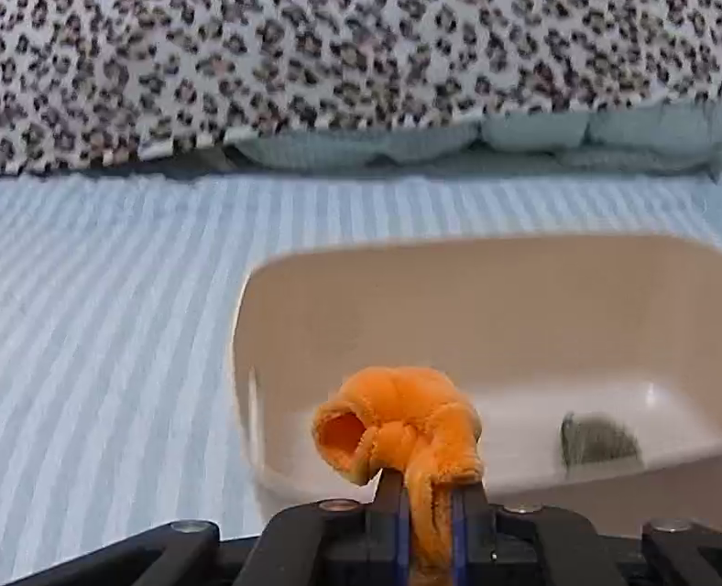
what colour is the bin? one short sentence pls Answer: The bin is beige.
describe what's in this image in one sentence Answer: A gripper holds a fuzzy orange fabric item over a beige plastic bin with a small dark greenish-grey object inside, on a blue and white striped cloth with leopard-print fabric behind.
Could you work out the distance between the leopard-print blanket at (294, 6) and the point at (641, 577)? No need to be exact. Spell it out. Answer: seventy centimetres
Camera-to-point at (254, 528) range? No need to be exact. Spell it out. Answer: thirty-four centimetres
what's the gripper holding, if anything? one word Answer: Fabric
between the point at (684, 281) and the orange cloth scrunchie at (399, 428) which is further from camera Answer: the point at (684, 281)
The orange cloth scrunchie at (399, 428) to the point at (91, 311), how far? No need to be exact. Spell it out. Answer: forty-three centimetres
